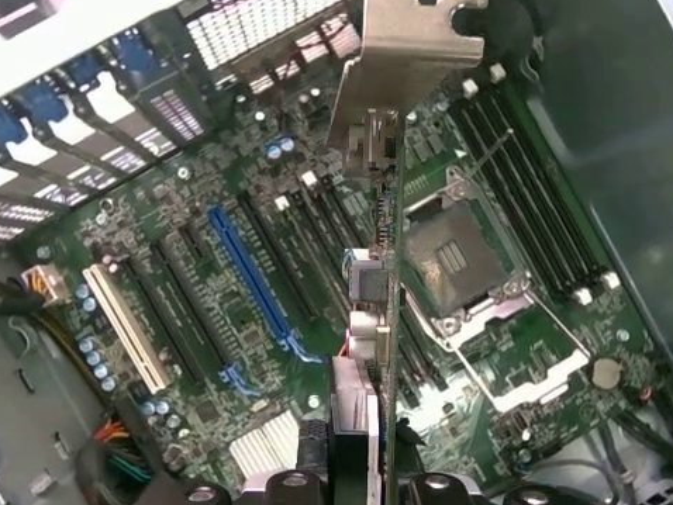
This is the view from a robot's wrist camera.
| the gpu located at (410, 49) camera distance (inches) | 4.2 |
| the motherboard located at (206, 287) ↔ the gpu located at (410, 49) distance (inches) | 10.4 |
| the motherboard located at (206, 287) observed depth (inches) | 13.5 |
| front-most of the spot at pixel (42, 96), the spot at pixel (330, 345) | spot at pixel (42, 96) |
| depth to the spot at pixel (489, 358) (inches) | 13.8 |
